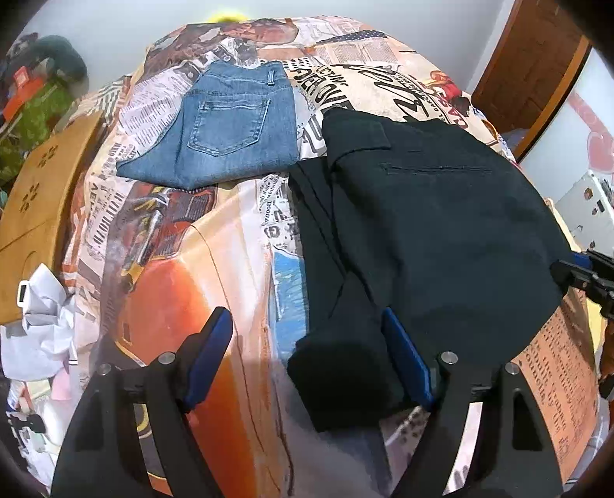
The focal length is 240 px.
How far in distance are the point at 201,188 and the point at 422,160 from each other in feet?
0.800

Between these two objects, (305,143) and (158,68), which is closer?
(305,143)

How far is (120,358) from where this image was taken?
0.146m

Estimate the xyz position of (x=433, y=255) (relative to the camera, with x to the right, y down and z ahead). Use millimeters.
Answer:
(73, 4, 126)

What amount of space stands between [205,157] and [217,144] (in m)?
0.027

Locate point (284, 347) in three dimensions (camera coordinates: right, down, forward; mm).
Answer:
(-14, 60, 138)

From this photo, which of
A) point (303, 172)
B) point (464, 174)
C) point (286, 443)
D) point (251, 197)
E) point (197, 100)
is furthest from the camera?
point (197, 100)

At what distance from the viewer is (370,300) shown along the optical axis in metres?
0.124

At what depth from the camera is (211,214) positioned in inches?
9.43

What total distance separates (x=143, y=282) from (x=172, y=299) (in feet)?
0.139

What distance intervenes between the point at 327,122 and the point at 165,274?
0.211 metres

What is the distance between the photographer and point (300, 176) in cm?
21.3

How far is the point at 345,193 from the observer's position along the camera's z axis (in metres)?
0.172

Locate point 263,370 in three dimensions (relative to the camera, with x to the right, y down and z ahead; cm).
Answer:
(-2.6, 7.4, 13.1)

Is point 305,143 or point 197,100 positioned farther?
point 197,100

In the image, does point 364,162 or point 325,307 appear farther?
point 364,162

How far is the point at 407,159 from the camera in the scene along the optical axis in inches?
6.44

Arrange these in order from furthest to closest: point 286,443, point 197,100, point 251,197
point 197,100
point 251,197
point 286,443

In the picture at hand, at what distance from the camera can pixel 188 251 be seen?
0.713 ft

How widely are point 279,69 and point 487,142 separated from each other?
0.431 metres

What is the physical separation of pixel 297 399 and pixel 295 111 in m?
0.344

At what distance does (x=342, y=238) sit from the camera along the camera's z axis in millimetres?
152

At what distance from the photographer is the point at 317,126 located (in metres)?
0.281
